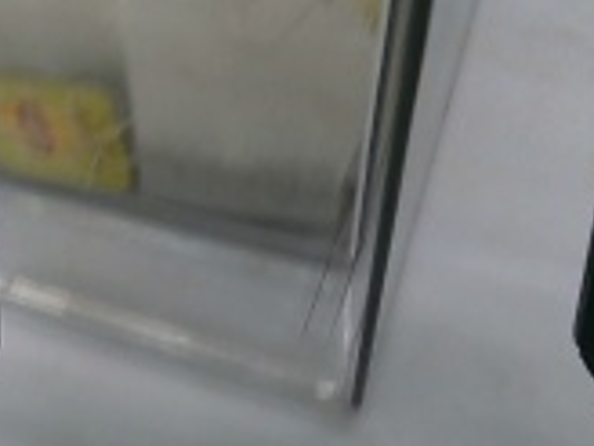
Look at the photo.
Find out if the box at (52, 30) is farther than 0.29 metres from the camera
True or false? False
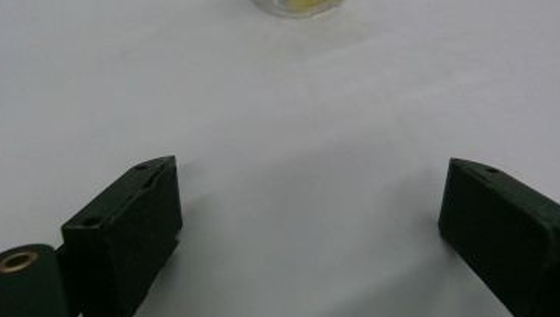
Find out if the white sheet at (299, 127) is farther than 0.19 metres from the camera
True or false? False
